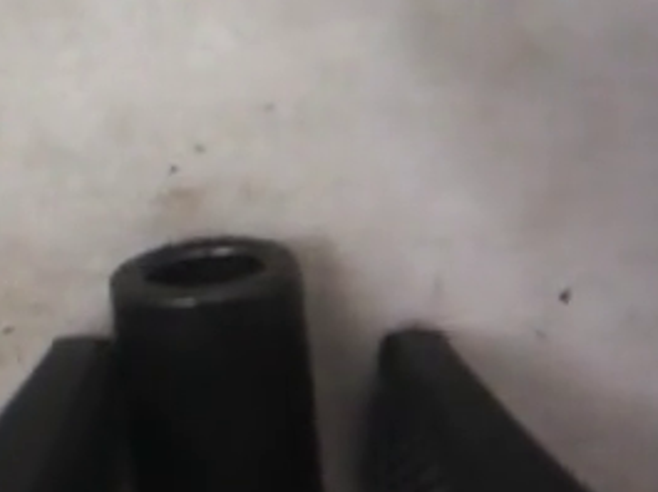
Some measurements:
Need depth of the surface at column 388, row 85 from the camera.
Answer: 11.7 cm.
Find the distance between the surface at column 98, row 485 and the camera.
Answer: 10.4 cm.
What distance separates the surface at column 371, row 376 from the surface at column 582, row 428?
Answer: 2.2 cm.
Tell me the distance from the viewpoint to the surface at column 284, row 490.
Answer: 11.4 cm.
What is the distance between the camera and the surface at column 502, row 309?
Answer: 12.4 cm.
